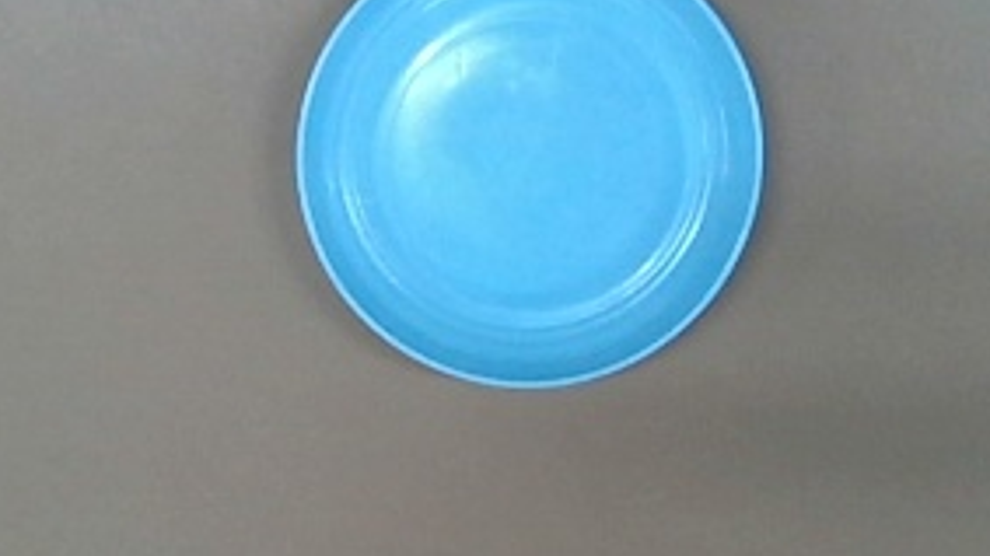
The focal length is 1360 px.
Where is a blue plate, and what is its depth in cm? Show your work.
Position in the image: (533, 124)
Opposite edges: (299, 157), (764, 157)
Size in the image = 764 - 299 = 465 px
Physical size ~ 20.0 cm
Distance from the camera = focal length * physical size / size in the image = 1360 * 20.0 / 465 = 58.5 cm
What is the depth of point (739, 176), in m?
0.583
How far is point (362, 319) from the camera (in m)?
0.598
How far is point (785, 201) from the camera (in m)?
0.606
